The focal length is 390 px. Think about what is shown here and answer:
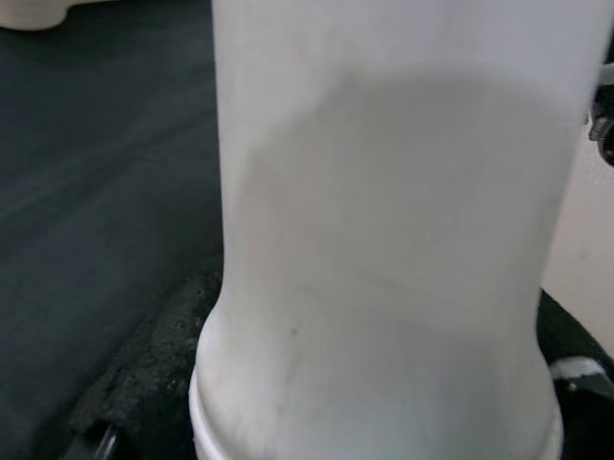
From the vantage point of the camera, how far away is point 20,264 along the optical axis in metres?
0.145

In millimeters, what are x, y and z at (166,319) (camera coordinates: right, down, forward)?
(-25, 15, 67)

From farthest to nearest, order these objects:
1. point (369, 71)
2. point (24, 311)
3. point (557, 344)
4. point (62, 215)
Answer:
point (62, 215) > point (24, 311) > point (557, 344) > point (369, 71)

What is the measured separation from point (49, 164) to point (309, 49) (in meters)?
0.171

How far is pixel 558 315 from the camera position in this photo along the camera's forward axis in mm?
71

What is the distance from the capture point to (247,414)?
56 millimetres

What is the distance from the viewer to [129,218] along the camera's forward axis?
17.1 cm

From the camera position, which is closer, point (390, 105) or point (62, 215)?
point (390, 105)

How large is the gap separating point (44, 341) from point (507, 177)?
5.93 inches

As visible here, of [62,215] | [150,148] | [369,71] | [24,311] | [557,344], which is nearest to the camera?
[369,71]

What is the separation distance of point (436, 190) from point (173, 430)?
0.052 m

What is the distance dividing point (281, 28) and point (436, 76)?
0.069 feet

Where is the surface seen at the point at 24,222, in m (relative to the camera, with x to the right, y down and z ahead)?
(-0.115, -0.003, 0.155)

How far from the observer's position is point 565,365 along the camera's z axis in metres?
0.065

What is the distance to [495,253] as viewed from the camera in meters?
0.061

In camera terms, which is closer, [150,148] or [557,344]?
[557,344]

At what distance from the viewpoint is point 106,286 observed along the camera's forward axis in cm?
15.1

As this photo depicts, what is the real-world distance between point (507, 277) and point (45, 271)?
0.157 meters

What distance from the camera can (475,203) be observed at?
0.055 meters

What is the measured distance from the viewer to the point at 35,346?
0.132 metres

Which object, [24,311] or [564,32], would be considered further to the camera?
[24,311]

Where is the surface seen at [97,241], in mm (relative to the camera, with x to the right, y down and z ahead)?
(-89, 4, 160)

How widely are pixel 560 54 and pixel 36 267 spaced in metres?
0.171
